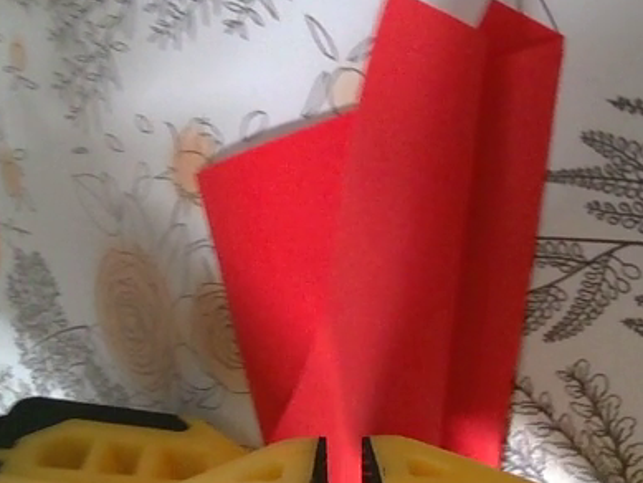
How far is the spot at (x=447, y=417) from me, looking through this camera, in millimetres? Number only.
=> 104
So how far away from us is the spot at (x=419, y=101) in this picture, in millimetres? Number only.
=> 91
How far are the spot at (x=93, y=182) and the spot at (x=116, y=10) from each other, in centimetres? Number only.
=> 4.8
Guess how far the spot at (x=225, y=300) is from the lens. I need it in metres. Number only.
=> 0.145
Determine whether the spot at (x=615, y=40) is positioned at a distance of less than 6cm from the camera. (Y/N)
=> N
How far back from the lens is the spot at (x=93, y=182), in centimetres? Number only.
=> 17.6
